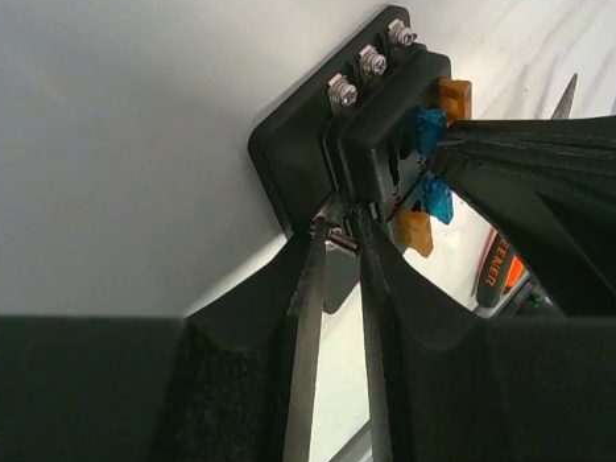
The blue fuse at <430, 120> is on the left or the right of the end effector?
(A) left
(B) right
(B)
Lateral shift needed to align the end effector with the orange terminal block at <416, 229>?
(A) 3.0 centimetres to the right
(B) 3.0 centimetres to the left
(A)
Along the approach direction, how far is the orange terminal block at <416, 229> past the fingertips?
0.7 centimetres
Along the gripper's forward direction, how far do the fingertips have left to the blue fuse at <430, 120>?
2.3 centimetres
